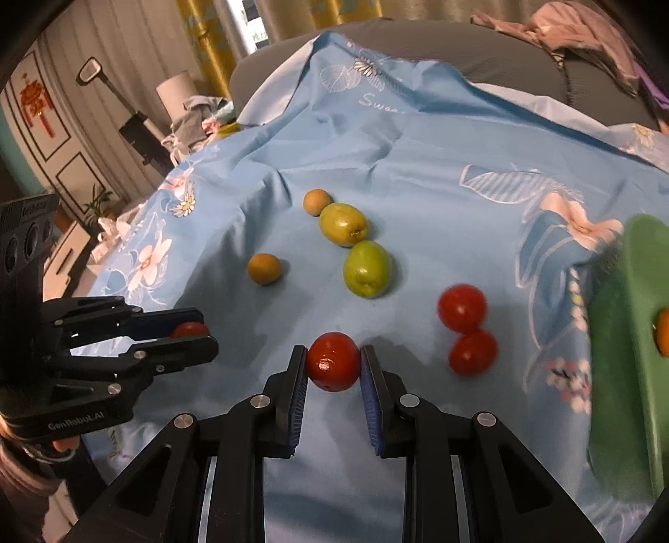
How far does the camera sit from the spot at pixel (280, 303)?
Roughly 19.4 centimeters.
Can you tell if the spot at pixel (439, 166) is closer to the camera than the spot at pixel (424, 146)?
Yes
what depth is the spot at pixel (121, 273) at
Its depth is about 28.0 centimeters.
